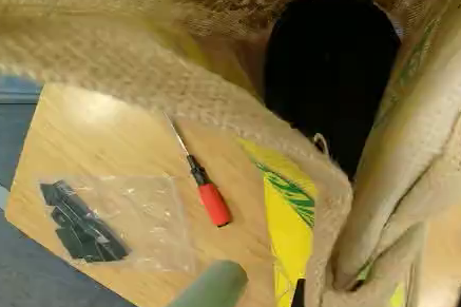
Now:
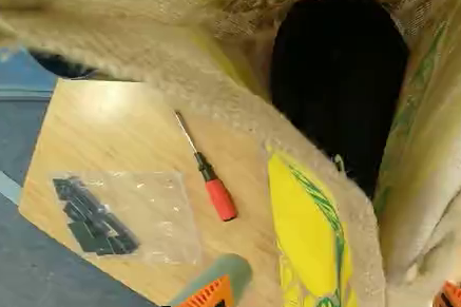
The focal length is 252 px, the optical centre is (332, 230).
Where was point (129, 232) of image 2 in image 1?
[119, 238]
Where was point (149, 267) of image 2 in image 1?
[140, 274]
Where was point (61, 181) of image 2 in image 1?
[49, 186]
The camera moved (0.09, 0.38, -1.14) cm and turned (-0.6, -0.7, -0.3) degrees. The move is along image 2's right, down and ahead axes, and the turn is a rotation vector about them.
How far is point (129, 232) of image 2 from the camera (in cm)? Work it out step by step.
Match in image 1: (119, 238)
Lens distortion: small
With the camera's turn undone = (119, 238) rotated by (0.6, 0.7, 0.3) degrees = (124, 234)
Disparity in x = 124 - 129 = -5 px, too small to triangulate
Estimated depth ≈ 44.8 cm
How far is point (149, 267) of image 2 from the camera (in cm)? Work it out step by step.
Match in image 1: (140, 274)
Lens distortion: small
With the camera's turn undone = (140, 274) rotated by (0.6, 0.7, 0.3) degrees = (145, 270)
Disparity in x = 145 - 149 = -4 px, too small to triangulate
Estimated depth ≈ 47.9 cm
